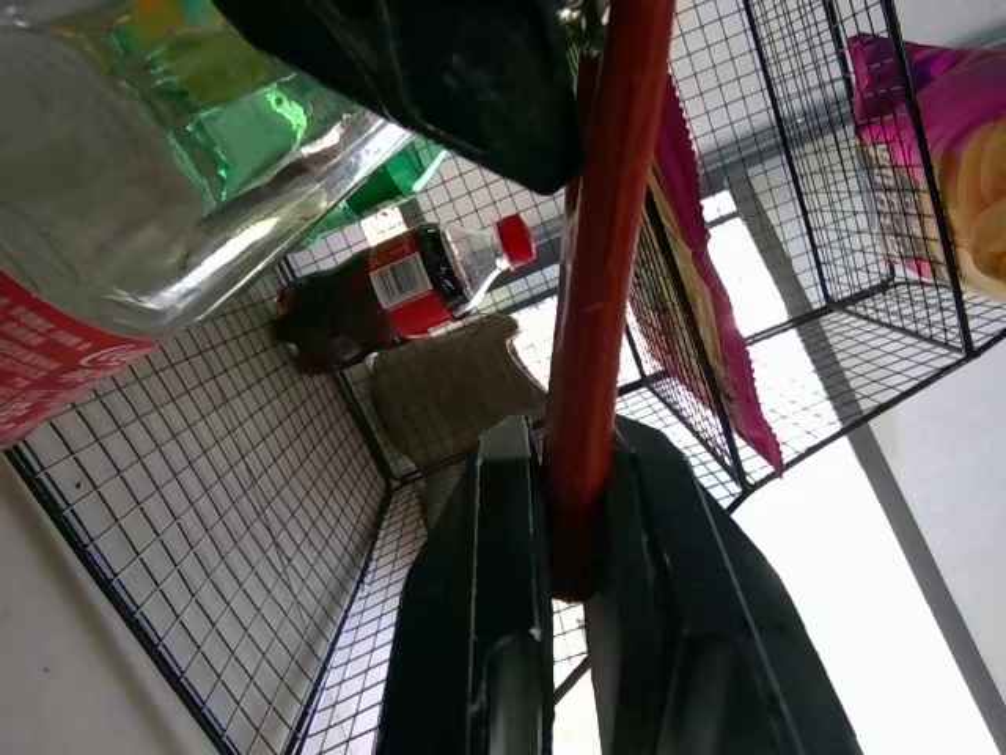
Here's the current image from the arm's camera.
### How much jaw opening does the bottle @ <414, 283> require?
5.6 cm

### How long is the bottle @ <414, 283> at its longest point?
15.3 cm

